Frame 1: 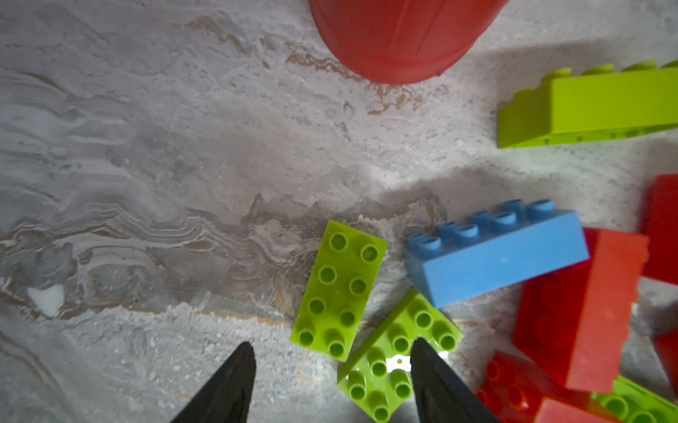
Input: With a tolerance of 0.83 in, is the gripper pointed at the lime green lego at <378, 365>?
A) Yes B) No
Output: B)
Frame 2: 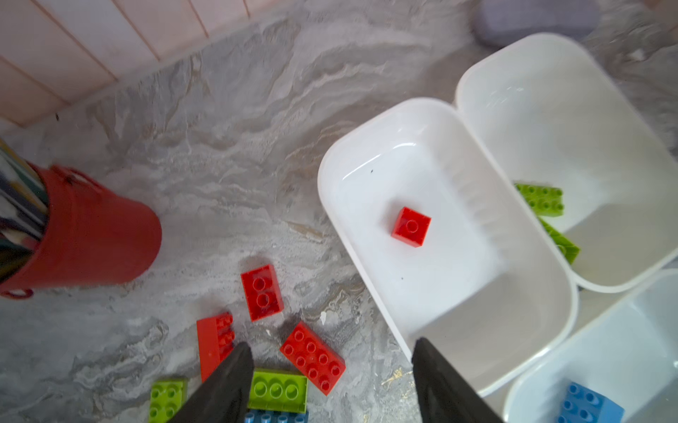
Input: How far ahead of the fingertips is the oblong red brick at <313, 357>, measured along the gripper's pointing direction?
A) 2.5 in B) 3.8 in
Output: B)
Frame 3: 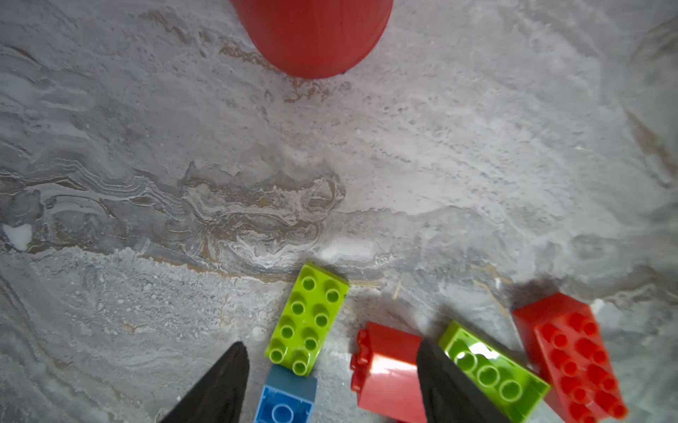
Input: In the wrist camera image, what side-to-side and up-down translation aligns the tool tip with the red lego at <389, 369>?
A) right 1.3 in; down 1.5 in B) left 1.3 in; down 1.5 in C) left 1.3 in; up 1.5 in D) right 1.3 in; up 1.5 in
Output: A)
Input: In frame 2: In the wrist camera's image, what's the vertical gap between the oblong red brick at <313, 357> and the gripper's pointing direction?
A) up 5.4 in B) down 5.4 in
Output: B)
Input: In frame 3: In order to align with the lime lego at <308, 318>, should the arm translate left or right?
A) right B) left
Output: B)
